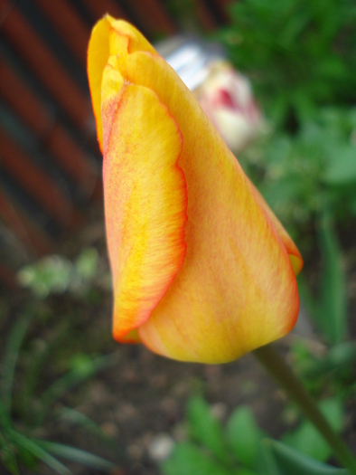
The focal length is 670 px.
I'd like the distance from the camera to the tulip bud. In centimeters, please. -> 12.0 cm
how far apart the tulip bud at (182, 213) and the spot at pixel (213, 175)
In centimeters, please. -> 0.9 cm
28 cm: is the spot at pixel (206, 318) farther than that from the camera? (yes/no) -> no
How far from the camera would you say the spot at pixel (234, 202) is (centimeters)? -> 12.4 cm
Say the depth of the spot at pixel (213, 175). In centimeters, please. -> 12.2 cm
How far does the spot at pixel (244, 230) lie from the point of view of this shot (centimeters)? -> 12.5 cm
How far apart, point to point, are the spot at pixel (244, 230) and the spot at pixel (234, 202) (centimeters)? -> 0.6 cm
